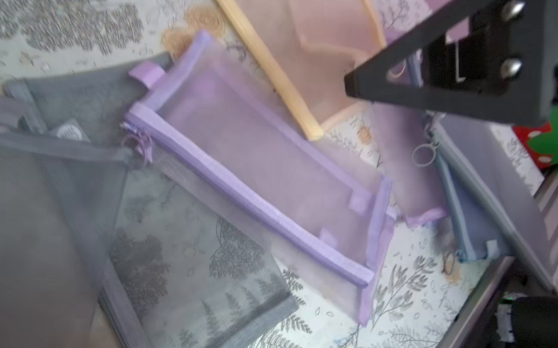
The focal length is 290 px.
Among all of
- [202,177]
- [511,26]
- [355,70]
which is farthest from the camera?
[202,177]

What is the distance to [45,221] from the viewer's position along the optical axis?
0.570 ft

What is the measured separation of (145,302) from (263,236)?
0.320ft

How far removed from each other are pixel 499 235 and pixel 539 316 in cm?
7.9

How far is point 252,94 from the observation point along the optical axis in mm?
278

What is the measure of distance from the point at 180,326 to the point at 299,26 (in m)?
0.277

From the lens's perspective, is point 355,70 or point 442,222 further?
point 442,222

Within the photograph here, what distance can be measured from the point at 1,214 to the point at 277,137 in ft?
0.680

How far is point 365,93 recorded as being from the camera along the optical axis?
0.164 m

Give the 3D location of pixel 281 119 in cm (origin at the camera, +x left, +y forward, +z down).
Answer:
(-0.1, 28.1, -4.7)

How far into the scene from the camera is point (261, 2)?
31.5cm

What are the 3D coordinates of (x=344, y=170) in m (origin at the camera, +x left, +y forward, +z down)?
(-0.064, 0.297, -0.001)

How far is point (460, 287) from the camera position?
1.029 feet

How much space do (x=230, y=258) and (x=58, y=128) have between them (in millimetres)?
150

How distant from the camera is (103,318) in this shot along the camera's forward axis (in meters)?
0.168

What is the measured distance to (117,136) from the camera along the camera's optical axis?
21.2 cm

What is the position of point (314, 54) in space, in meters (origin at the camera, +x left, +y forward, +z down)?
(-0.034, 0.312, -0.113)

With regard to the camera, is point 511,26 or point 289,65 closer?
point 511,26

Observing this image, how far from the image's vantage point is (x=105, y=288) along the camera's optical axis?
6.86 inches

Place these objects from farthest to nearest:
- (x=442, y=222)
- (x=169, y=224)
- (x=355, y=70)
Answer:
(x=442, y=222) → (x=169, y=224) → (x=355, y=70)

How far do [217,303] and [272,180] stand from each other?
10.6 centimetres

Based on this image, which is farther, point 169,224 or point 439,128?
point 439,128

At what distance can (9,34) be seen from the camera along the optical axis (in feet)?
0.675
